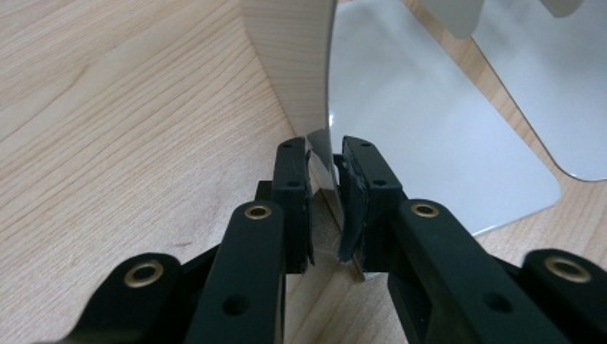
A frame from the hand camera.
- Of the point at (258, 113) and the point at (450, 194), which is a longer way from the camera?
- The point at (258, 113).
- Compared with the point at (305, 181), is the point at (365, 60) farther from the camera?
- Yep.
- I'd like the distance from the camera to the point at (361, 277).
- 9.8 centimeters.
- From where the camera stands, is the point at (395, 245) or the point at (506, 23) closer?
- The point at (395, 245).
